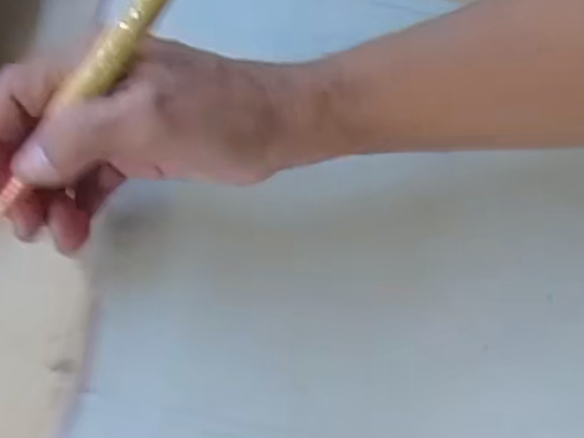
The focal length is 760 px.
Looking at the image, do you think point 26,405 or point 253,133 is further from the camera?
point 26,405

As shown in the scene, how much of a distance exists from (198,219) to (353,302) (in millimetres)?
71

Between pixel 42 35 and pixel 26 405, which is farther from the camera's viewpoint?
pixel 42 35

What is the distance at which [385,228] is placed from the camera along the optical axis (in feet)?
1.055

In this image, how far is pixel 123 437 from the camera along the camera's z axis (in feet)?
0.908

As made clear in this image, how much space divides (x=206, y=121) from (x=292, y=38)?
0.151 m

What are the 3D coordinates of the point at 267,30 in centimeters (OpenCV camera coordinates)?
(-1.2, -9.5, 37.9)

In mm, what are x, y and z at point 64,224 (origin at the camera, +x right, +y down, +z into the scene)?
(-84, 2, 276)

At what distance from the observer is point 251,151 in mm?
257

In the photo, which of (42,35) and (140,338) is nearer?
(140,338)

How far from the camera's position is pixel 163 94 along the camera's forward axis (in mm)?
238

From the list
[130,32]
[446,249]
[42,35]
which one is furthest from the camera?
[42,35]

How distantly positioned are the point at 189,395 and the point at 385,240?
10.2 cm

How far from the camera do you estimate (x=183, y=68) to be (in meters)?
0.247

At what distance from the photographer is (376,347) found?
0.303 metres

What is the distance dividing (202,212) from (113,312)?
53 millimetres

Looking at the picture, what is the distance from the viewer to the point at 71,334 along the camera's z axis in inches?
11.65

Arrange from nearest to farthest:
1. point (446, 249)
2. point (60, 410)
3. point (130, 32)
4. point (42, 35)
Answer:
1. point (130, 32)
2. point (60, 410)
3. point (446, 249)
4. point (42, 35)

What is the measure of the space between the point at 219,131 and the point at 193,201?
0.218 feet

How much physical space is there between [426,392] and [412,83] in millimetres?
117

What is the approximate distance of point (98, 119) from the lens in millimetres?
234

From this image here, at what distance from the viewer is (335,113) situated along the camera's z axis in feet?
0.872

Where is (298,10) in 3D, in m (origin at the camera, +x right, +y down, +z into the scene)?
(0.003, -0.104, 0.376)
